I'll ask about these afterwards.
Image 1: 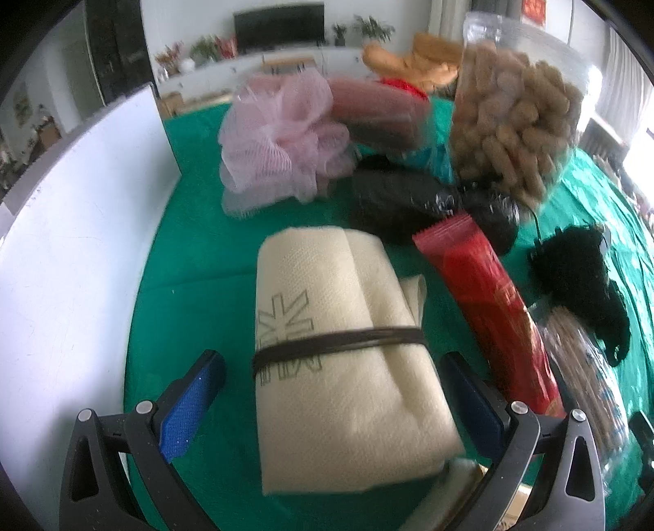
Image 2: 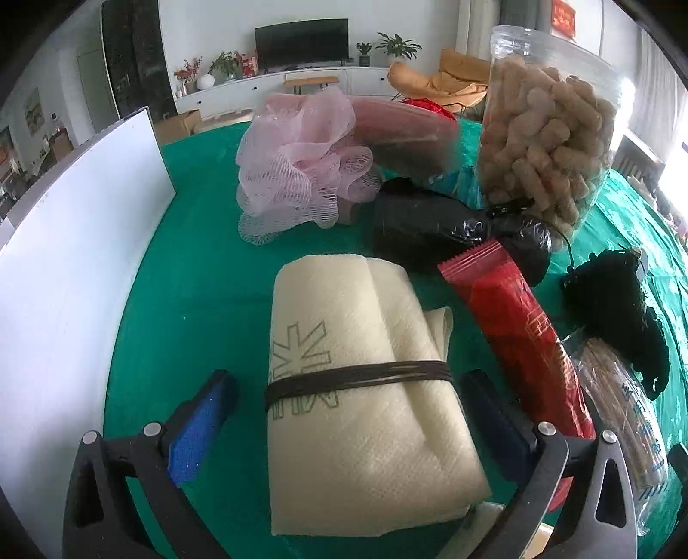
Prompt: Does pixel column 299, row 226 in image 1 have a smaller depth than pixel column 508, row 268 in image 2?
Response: No.

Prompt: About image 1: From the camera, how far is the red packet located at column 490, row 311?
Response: Around 9.2 cm.

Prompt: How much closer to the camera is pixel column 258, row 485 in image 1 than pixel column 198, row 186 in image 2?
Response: 13.2 cm.

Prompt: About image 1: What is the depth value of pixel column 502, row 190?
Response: Around 12.2 cm.

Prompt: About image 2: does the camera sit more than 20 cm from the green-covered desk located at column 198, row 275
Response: No.

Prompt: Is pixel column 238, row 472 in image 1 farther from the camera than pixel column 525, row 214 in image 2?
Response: No.

